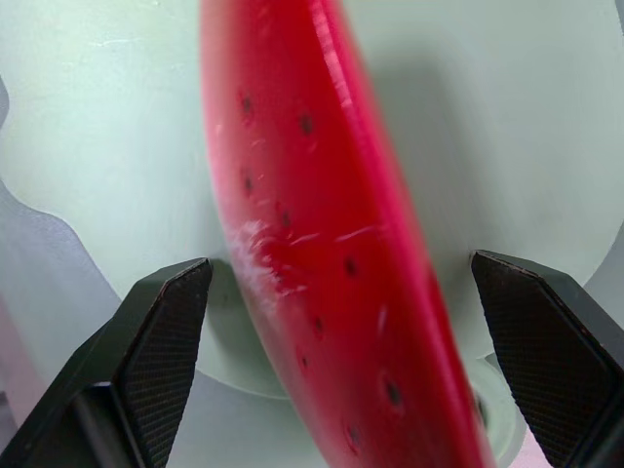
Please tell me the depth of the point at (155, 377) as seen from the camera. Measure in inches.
Roughly 2.7 in.
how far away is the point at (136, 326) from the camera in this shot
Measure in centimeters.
Roughly 6.5 cm.
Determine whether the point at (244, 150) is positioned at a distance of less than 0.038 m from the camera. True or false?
False.
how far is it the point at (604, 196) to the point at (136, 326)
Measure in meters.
Roughly 0.122 m.
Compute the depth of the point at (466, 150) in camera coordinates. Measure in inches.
Roughly 4.1 in.
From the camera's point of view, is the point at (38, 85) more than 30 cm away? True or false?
False.
